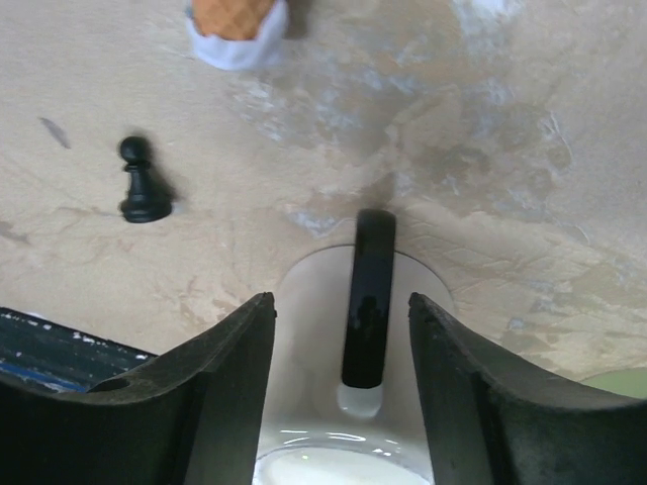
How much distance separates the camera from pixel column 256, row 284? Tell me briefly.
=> Roughly 0.22 m from the viewpoint.
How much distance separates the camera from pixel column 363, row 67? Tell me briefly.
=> Roughly 0.15 m from the viewpoint.
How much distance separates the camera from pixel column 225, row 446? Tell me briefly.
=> Roughly 0.09 m from the viewpoint.
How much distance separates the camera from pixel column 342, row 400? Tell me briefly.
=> Roughly 0.15 m from the viewpoint.
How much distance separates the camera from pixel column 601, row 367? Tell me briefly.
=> Roughly 0.22 m from the viewpoint.
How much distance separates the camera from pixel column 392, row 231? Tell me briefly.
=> Roughly 0.16 m from the viewpoint.
